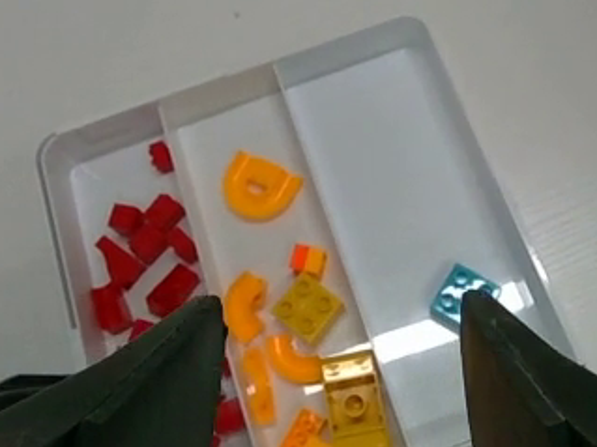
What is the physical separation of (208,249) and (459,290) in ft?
0.53

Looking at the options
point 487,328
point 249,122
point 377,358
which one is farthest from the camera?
point 249,122

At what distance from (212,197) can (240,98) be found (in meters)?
0.07

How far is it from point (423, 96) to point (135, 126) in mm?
193

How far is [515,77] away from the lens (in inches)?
19.30

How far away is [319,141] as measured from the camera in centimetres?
49.5

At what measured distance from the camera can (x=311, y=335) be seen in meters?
0.43

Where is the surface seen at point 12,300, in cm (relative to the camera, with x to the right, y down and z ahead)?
(-18.7, 5.0, 50.4)

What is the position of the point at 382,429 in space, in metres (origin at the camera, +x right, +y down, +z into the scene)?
(0.047, 0.114, 0.409)

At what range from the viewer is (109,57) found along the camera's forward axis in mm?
549

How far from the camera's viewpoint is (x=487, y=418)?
11.0 cm

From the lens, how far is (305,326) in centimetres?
43.6

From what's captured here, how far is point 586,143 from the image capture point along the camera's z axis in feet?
1.53

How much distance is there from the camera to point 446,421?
42.5cm

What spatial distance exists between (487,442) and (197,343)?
0.164 ft

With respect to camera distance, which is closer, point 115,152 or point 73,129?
point 73,129

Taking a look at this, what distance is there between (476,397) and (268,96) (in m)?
0.41

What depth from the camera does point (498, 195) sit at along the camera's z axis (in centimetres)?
43.4

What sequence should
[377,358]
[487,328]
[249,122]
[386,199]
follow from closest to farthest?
[487,328] < [377,358] < [386,199] < [249,122]

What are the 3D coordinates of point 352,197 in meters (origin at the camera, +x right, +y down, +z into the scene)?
(0.036, -0.017, 0.479)

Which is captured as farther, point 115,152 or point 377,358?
point 115,152

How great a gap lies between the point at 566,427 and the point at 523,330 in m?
0.04

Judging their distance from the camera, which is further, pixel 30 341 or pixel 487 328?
pixel 30 341
